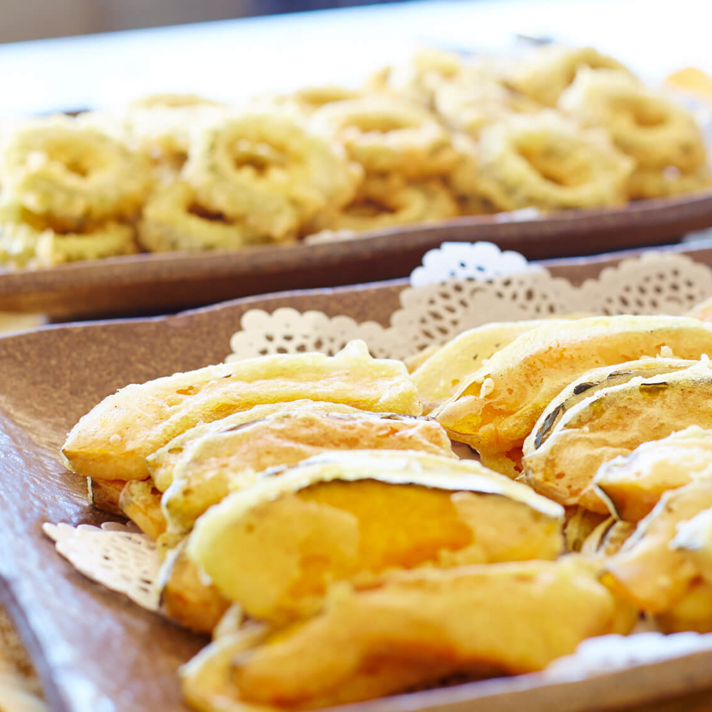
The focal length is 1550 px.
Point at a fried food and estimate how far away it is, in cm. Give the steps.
Pixel: (412, 637)
Edge pixels: (184, 683), (609, 595)
Size in the image = sqrt((609 - 184)^2 + (683 - 595)^2) = 434 px
Physical size: about 9.2 cm
Distance = focal length * physical size / size in the image = 1550 * 9.2 / 434 = 32.9 cm
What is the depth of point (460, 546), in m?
0.345
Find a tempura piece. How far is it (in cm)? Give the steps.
Pixel: (365, 526)
Edge pixels: (190, 549), (557, 505)
Size in the image = sqrt((557 - 190)^2 + (549 - 505)^2) = 370 px
Physical size: about 8.2 cm
Distance = focal length * physical size / size in the image = 1550 * 8.2 / 370 = 34.4 cm
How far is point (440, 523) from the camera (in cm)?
34.6
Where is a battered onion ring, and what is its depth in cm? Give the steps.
Pixel: (268, 173)
Edge pixels: (188, 159), (355, 189)
Size in the image = sqrt((355 - 188)^2 + (189 - 159)^2) = 170 px
Physical size: about 6.4 cm
Distance = focal length * physical size / size in the image = 1550 * 6.4 / 170 = 58.4 cm
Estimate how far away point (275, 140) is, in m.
0.596
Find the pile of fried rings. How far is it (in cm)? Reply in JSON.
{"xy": [319, 160], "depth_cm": 59.7}
